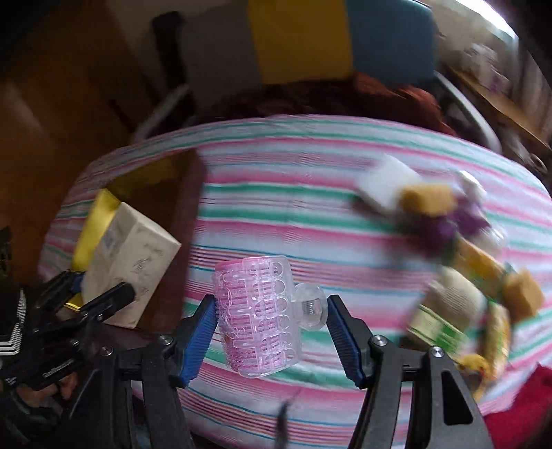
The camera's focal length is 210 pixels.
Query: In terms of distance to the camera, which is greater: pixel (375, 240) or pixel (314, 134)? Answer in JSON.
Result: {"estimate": "pixel (314, 134)"}
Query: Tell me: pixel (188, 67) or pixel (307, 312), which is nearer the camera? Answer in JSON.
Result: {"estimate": "pixel (307, 312)"}
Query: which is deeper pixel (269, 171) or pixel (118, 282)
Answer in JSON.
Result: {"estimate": "pixel (269, 171)"}
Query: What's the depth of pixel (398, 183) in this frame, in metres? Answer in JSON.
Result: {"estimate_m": 0.255}
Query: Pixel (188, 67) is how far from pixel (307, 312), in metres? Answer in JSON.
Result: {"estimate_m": 1.214}
